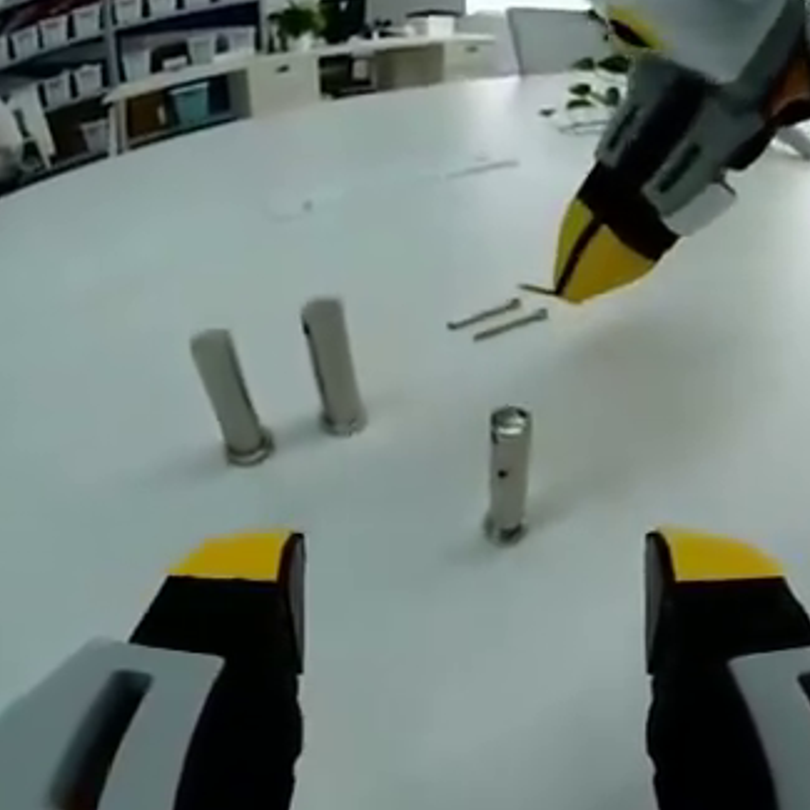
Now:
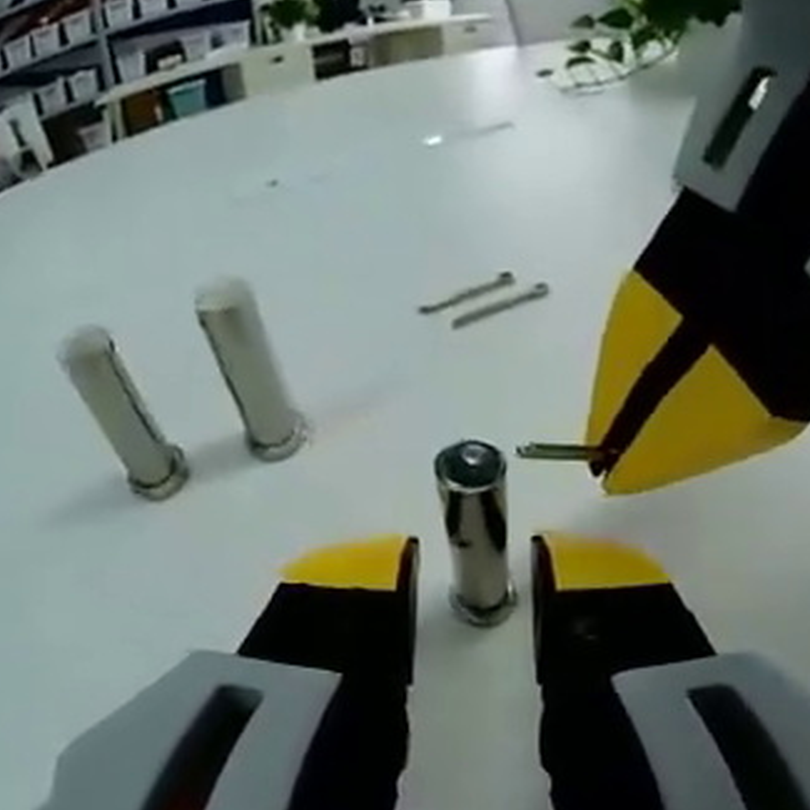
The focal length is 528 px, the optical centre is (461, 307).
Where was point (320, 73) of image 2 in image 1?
[326, 87]
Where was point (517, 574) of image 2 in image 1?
[528, 513]
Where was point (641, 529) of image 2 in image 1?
[614, 487]
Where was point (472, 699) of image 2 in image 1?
[500, 594]
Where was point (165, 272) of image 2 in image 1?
[220, 281]
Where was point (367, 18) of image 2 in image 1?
[372, 32]
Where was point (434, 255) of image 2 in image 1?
[456, 281]
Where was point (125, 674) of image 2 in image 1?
hidden
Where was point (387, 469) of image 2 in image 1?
[431, 442]
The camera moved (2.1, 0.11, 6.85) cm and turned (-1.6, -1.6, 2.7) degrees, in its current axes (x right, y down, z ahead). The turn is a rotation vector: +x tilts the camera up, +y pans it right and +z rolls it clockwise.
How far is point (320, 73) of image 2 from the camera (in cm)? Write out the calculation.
In image 1: (326, 87)
Lens distortion: too large to triangulate
Depth by eye ≈ 345.9 cm
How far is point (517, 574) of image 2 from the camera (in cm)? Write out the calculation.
In image 1: (528, 513)
Lens distortion: too large to triangulate
Depth by eye ≈ 13.5 cm
